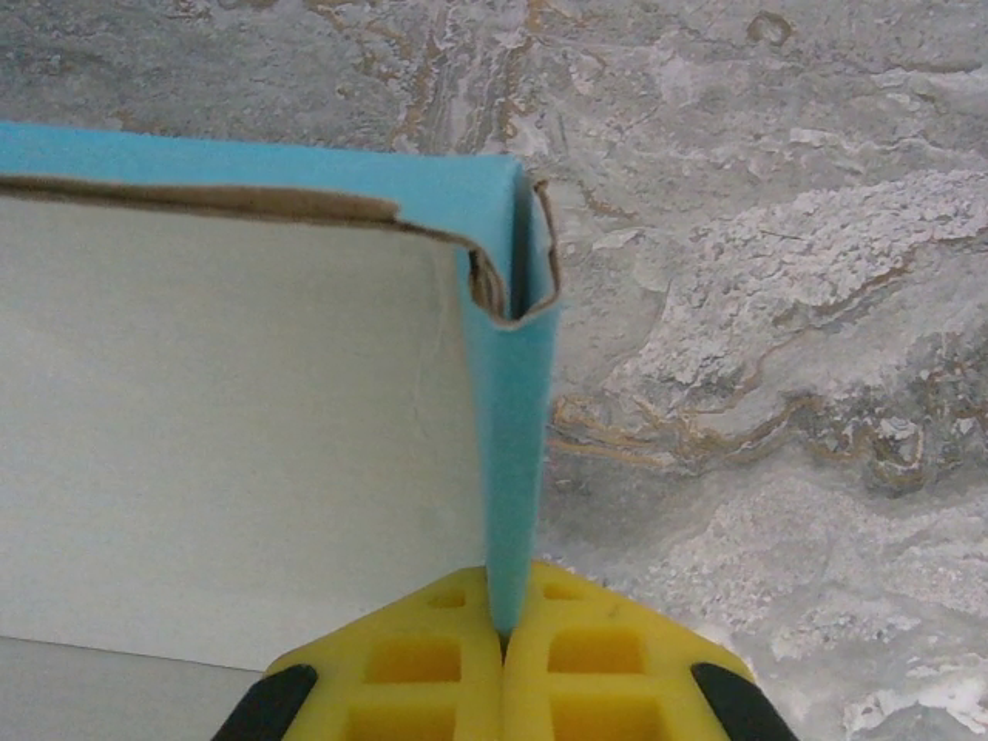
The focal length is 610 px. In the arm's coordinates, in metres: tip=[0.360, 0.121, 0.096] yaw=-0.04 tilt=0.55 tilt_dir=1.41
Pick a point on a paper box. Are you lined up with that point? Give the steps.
Paper box: at (230, 433)
Spot straight below the gripper: (482, 531)
Offset right in the picture ≈ -0.065 m
Offset up in the picture ≈ 0.027 m
Picture right, in the arm's axes = (cos(yaw), sin(yaw)) = (cos(-0.04), sin(-0.04)) = (0.999, -0.040)
Picture up, in the arm's axes = (-sin(yaw), cos(yaw)) = (0.040, 0.999)
Move = offset right × picture right + offset up × picture up = -0.065 × (0.999, -0.040) + 0.027 × (0.040, 0.999) = (-0.064, 0.030) m
Goal = tip + move = (0.360, 0.121) + (-0.064, 0.030) = (0.296, 0.151) m
Length of the move = √((-0.064)² + 0.030²) = 0.071 m
Lined up (within 0.02 m)? 0.071 ≥ 0.02, so no
